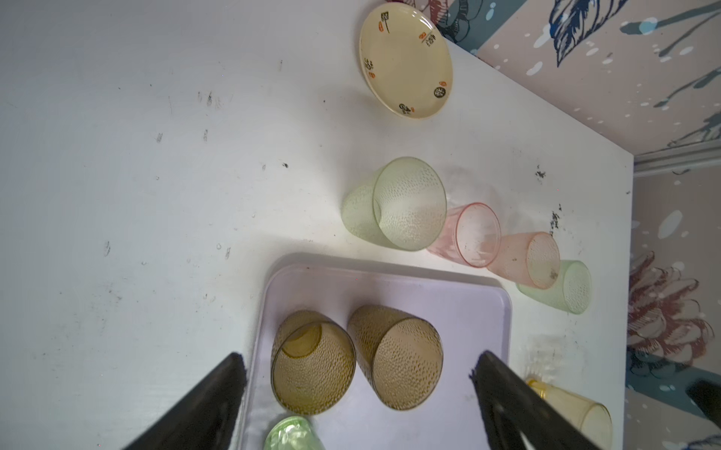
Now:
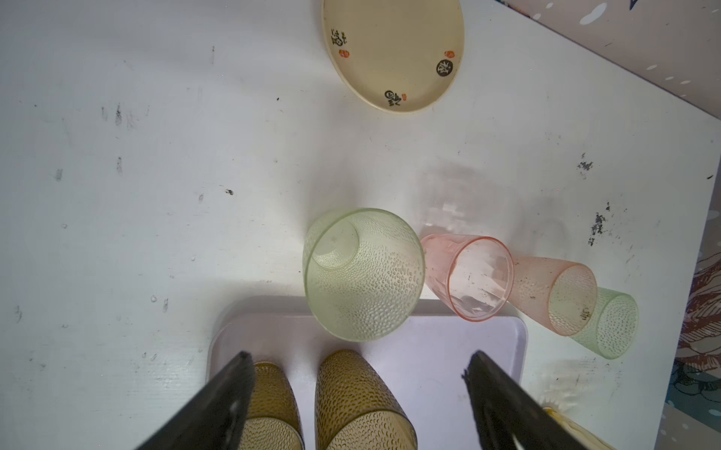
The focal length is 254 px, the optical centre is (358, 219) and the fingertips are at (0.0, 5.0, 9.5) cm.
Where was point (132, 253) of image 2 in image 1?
[206, 206]
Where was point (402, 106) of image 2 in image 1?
[412, 114]
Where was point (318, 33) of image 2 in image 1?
[356, 60]
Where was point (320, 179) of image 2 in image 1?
[353, 163]
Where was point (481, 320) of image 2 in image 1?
[480, 266]
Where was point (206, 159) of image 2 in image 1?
[270, 138]
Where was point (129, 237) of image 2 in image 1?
[205, 193]
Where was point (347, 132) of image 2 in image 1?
[373, 130]
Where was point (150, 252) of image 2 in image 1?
[220, 207]
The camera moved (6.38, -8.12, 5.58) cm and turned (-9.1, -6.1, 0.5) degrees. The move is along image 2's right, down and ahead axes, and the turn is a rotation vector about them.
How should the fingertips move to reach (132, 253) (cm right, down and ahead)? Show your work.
Match in image 1: (206, 206)
Lens distortion: small
With the camera's turn undone = (206, 206) rotated by (9.1, 6.1, -0.5) degrees = (238, 168)
Parallax in x = 238 - 132 = 106 px
Pixels from centre = 238 - 358 = -120 px
Depth = (focal length · move right - pixels from centre · move ahead) / parallax = (254 · 6.38 - (-120) · 5.58) / 106 = (1620.52 - (-669.6)) / 106 = 2290.12 / 106 = 21.6 cm
Right of the camera ≈ -19.3 cm
Down from the camera ≈ 2.7 cm
From the fingertips = (right, down, depth) - fingertips = (-19.3, 2.7, 21.6) - (0.0, 5.0, 9.5) = (-19.3, -2.3, 12.1) cm
Between the fingers? no
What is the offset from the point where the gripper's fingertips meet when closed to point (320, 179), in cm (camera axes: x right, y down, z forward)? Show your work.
Match in image 1: (353, 163)
Lens distortion: small
With the camera's turn undone = (353, 163) rotated by (9.1, 6.1, -0.5) degrees = (380, 118)
Parallax in y = 118 - 179 = -61 px
Pixels from centre = 118 - 219 = -101 px
Depth = (focal length · move down - pixels from centre · move ahead) / parallax = (254 · (-8.12) - (-101) · 5.58) / (-61) = (-2062.48 - (-563.58)) / (-61) = -1498.9 / (-61) = 24.6 cm
Right of the camera ≈ -3.7 cm
Down from the camera ≈ -3.6 cm
From the fingertips = (right, down, depth) - fingertips = (-3.7, -3.6, 24.6) - (0.0, 5.0, 9.5) = (-3.7, -8.6, 15.1) cm
Between the fingers? no
